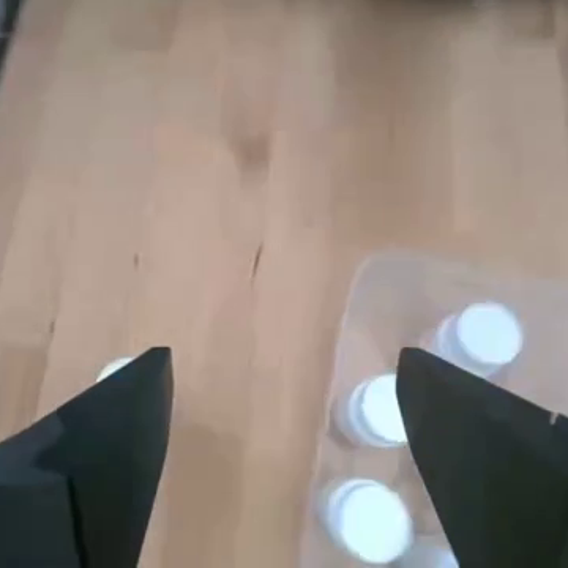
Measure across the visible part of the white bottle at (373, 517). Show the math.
Physical size ≈ 4.1 cm
Opposite edges: (331, 539), (403, 503)
Size in pixels = sqrt((403 - 331)^2 + (539 - 503)^2) = 80 px
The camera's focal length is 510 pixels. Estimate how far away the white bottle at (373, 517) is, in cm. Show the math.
Depth = focal length * physical size / size in pixels = 510 * 4.1 / 80 = 26.1 cm
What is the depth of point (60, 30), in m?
0.44
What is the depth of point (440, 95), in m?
0.42
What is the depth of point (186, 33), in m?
0.44
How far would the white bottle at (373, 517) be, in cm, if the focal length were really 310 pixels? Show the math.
Depth = focal length * physical size / size in pixels = 310 * 4.1 / 80 = 15.9 cm
